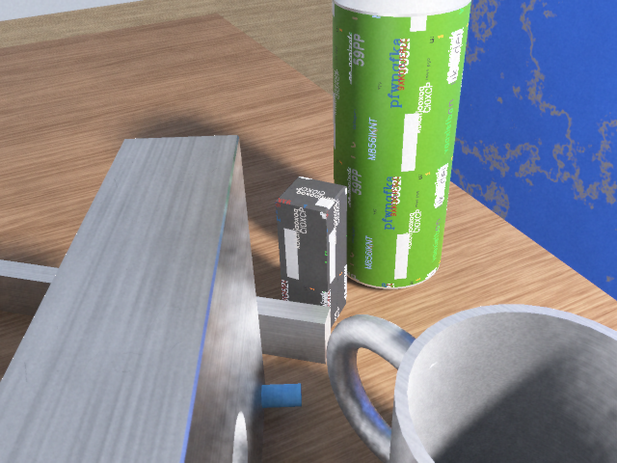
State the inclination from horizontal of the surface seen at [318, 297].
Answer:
90°.
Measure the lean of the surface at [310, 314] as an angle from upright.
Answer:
90°.
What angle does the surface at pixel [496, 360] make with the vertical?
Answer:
0°.
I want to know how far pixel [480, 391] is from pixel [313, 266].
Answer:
0.091 m.
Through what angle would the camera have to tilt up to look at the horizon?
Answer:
35°.
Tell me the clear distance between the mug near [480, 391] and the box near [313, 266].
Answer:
0.051 m.
